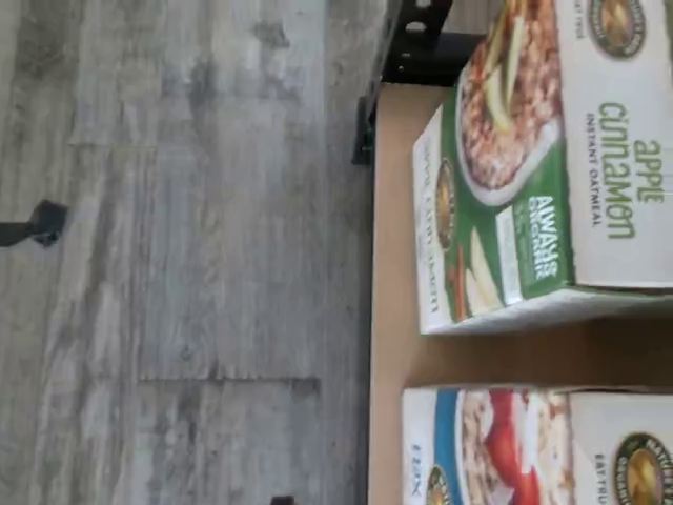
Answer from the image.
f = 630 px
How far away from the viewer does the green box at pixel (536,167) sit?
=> 22.7 centimeters.
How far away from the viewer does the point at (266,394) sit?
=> 46.8 centimeters.
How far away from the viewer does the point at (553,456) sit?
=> 20.3 centimeters.
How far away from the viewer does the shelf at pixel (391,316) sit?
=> 40.8 centimeters.
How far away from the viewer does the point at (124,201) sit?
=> 49.0 centimeters.
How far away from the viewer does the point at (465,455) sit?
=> 27.6 centimeters.
